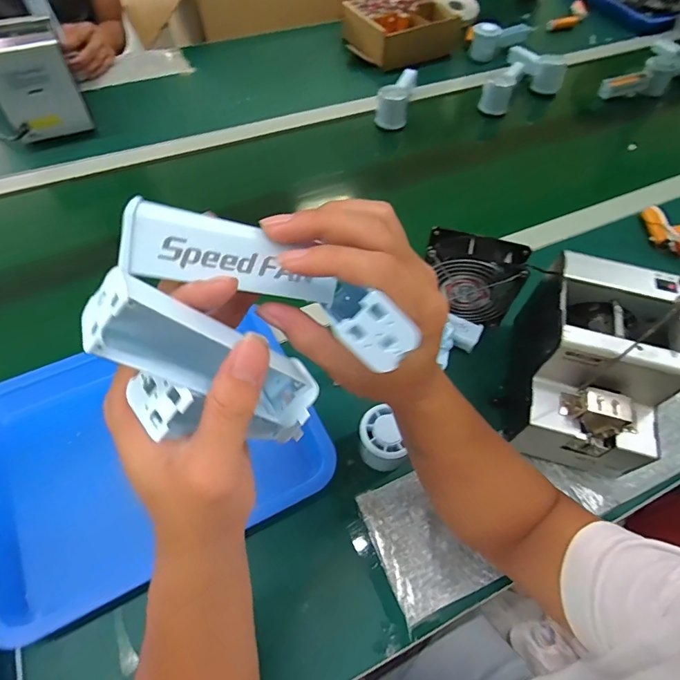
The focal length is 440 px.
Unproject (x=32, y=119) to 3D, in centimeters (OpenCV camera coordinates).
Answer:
(-52.5, -37.5, 74.5)

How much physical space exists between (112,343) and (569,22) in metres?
1.410

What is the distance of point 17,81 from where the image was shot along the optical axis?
0.700 meters

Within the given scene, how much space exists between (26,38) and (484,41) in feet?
3.038

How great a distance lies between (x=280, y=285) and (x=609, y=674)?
1.114 feet

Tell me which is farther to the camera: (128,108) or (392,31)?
(392,31)

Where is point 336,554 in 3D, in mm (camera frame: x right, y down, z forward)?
(-4, 217, 442)

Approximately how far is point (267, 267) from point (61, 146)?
0.814 m

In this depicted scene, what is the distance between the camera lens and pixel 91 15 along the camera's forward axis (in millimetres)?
1083

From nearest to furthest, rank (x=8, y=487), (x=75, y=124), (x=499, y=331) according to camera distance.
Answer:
(x=8, y=487) < (x=499, y=331) < (x=75, y=124)

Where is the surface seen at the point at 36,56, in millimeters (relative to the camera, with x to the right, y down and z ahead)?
(-476, -446, 686)

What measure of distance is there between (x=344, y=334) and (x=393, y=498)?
0.321 m

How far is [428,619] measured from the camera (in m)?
0.403

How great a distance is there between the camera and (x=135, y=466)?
0.197 metres

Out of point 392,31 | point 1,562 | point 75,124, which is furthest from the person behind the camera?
point 392,31

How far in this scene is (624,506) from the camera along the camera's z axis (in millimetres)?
461

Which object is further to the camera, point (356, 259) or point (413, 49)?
point (413, 49)

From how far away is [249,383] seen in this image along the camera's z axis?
18.0cm

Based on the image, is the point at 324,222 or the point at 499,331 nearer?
the point at 324,222

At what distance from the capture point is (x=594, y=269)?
0.453 metres

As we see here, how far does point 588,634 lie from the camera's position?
0.298m

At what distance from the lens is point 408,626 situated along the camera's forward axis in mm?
401

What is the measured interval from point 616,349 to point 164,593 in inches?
15.74
